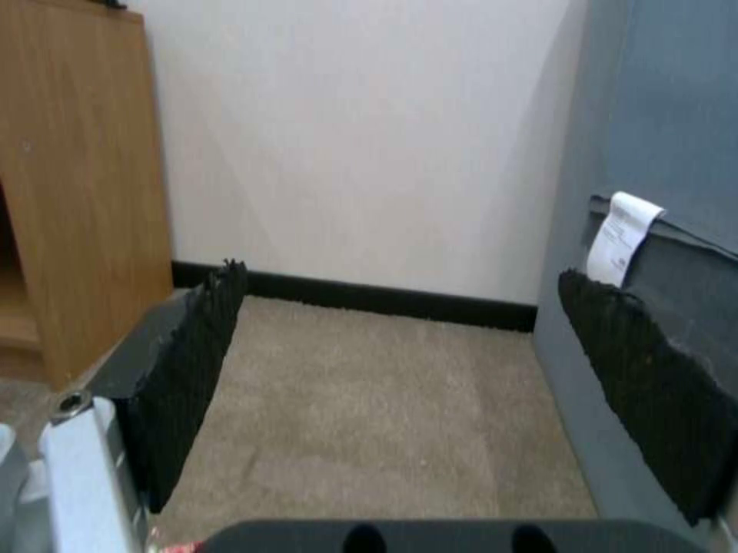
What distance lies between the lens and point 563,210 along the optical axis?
69.0cm

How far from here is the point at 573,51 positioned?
2.203 feet

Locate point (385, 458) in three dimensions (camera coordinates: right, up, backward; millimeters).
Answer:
(22, -196, -539)

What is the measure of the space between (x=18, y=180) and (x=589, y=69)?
876 millimetres

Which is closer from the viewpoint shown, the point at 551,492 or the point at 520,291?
the point at 551,492

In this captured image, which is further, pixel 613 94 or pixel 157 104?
pixel 157 104

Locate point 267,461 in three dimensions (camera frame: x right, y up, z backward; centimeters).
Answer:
(-14.2, -19.3, -52.0)

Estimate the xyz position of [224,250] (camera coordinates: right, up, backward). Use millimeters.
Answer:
(-340, 47, -870)

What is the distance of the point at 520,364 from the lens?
2.428 feet

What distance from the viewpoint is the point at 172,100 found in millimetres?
786

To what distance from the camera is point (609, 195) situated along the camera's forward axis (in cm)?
46.8

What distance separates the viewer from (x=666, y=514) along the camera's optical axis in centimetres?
35.6

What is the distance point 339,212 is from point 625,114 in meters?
0.518

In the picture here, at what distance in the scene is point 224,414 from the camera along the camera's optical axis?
585 mm

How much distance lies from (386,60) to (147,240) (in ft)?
1.854

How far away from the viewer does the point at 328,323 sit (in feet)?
2.660

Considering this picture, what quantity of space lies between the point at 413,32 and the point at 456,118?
5.70 inches

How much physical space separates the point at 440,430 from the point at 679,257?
1.184 ft

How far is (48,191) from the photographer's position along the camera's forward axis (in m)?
0.562

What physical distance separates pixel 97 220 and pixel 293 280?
1.232 ft

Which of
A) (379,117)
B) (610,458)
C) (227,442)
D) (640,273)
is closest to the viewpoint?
(640,273)

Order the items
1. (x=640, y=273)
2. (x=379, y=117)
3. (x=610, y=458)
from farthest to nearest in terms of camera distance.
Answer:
(x=379, y=117) > (x=610, y=458) > (x=640, y=273)
